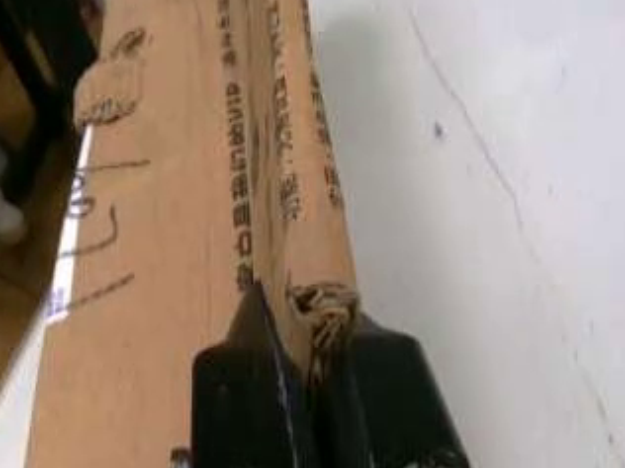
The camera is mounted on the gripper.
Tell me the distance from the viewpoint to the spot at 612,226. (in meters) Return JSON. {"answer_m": 0.174}
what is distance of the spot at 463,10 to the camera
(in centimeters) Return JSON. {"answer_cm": 25.2}
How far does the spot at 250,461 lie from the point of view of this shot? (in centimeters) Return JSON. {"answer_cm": 9.2}
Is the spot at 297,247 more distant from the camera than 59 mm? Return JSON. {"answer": true}
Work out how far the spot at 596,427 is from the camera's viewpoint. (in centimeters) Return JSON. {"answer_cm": 14.5}
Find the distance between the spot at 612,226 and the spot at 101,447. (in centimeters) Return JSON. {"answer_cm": 13.3}
